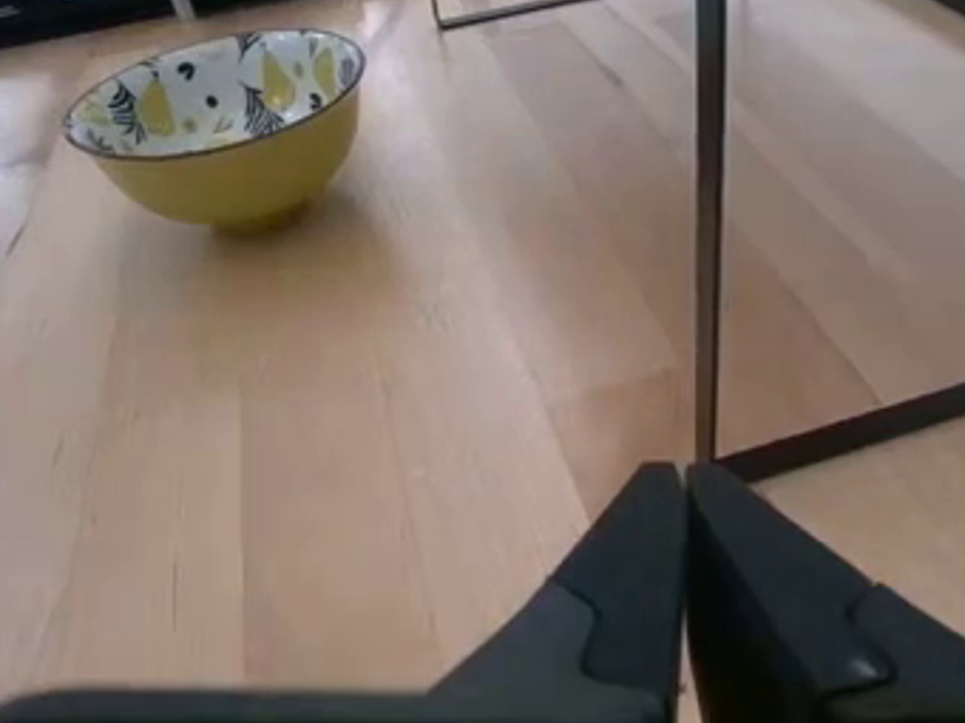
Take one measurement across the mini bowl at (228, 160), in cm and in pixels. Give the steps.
Actual size: about 9.5 cm
Opposite edges: (99, 163), (357, 108)
Size in the image = sqrt((357 - 99)^2 + (163 - 108)^2) = 264 px
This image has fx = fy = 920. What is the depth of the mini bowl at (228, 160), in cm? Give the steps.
Distance from the camera = focal length * actual size / size in the image = 920 * 9.5 / 264 = 33.1 cm
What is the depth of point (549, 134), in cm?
42.7
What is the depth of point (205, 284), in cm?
35.8
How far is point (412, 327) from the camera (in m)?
0.32
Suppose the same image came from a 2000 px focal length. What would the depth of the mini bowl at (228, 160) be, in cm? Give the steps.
Distance from the camera = focal length * actual size / size in the image = 2000 * 9.5 / 264 = 72.0 cm
